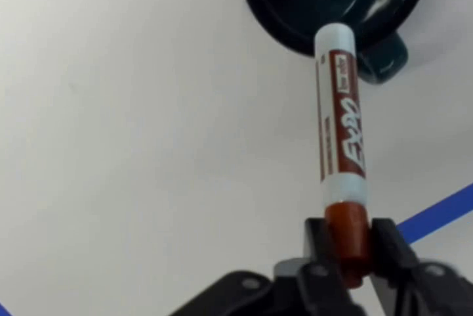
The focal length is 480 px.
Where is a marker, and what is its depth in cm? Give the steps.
Location: (343, 183)
Edges: (320, 157), (363, 153)
Size in the image = √((363 - 320)² + (157 - 153)²) = 43 px
Actual size ≈ 1.6 cm
Depth = focal length × actual size / size in the image = 480 × 1.6 / 43 = 17.9 cm
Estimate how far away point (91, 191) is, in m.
0.381
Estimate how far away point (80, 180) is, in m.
0.378
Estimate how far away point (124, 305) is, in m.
0.421
